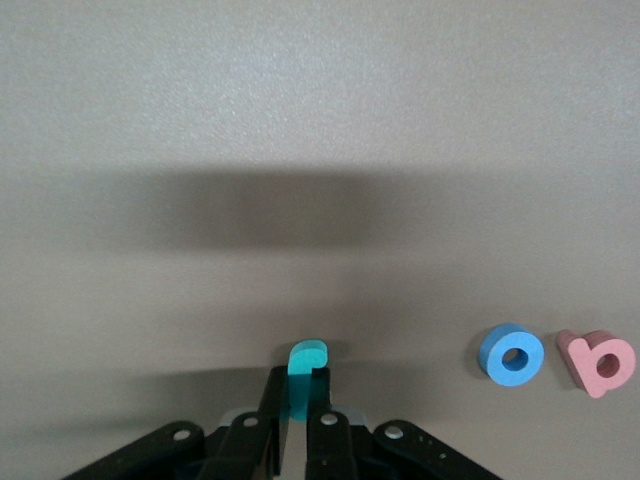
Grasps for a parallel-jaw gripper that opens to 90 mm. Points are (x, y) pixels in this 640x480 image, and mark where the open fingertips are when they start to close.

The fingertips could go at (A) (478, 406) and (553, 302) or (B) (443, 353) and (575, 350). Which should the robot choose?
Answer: A

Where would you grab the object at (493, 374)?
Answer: [[469, 391], [550, 312]]

